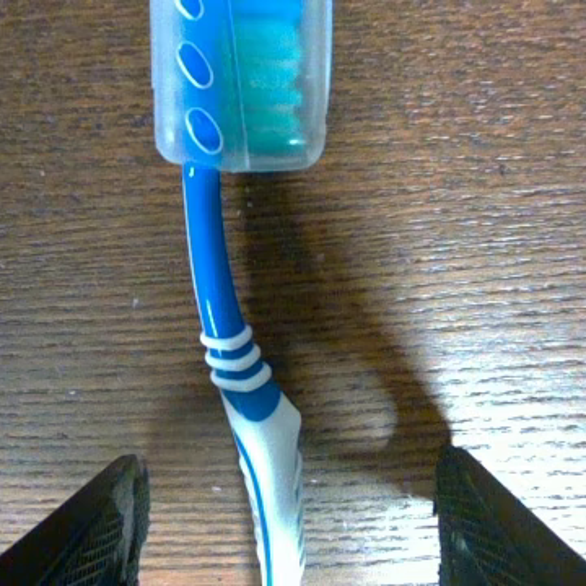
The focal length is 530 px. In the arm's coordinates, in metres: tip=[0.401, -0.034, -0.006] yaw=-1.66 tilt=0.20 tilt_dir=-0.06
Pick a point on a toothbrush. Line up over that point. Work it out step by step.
Toothbrush: pixel (238, 49)
Spot straight below the gripper: (267, 485)
Gap right in the image ≈ -0.004 m
Gap up in the image ≈ 0.071 m
Image right, in the arm's axes = (cos(yaw), sin(yaw)) = (cos(-1.66), sin(-1.66)) = (-0.089, -0.996)
Image up, in the arm's axes = (-sin(yaw), cos(yaw)) = (0.996, -0.089)
Move = gap right * image right + gap up * image up = -0.004 * (-0.089, -0.996) + 0.071 * (0.996, -0.089) = (0.071, -0.002) m
Goal = tip + move = (0.401, -0.034) + (0.071, -0.002) = (0.472, -0.036) m
Distance to move = sqrt(0.071^2 + (-0.002)^2) = 0.071 m
Already lined up (within 0.02 m)? 0.071 >= 0.02, so no
